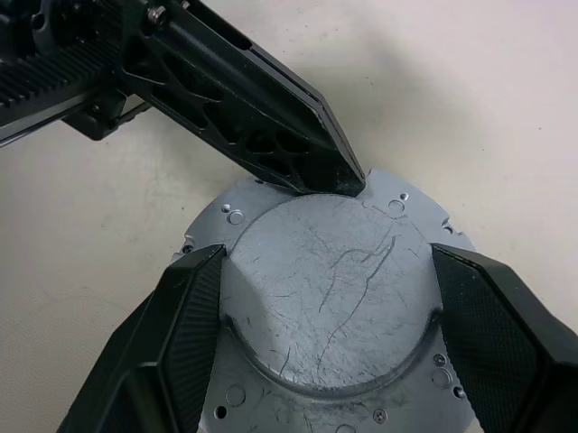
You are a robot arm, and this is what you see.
depth of the spot at pixel column 180, row 49:
8.4 cm
farther item, the spot at pixel column 14, row 114 vs the spot at pixel column 283, row 238:
the spot at pixel column 283, row 238
dist the lid at column 325, row 279 to the spot at pixel column 14, row 114:
8.2 cm
range to the lid at column 325, row 279:
9.5 cm
the spot at pixel column 245, row 329 depth estimate:
8.9 cm
depth to the spot at pixel column 229, row 361:
8.7 cm
the spot at pixel column 288, row 327/the spot at pixel column 386, row 115 farther from lens:
the spot at pixel column 386, row 115
est. distance the spot at pixel column 229, row 361 to the spot at pixel column 386, row 115:
12.8 cm
